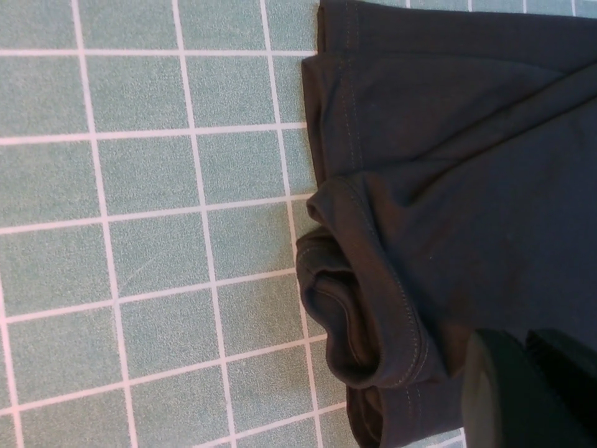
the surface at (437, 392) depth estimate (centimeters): 28.7
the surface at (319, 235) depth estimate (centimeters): 29.8
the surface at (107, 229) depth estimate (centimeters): 26.7
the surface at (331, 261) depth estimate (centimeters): 27.5
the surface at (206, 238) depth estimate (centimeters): 28.6
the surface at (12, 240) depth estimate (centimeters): 25.1
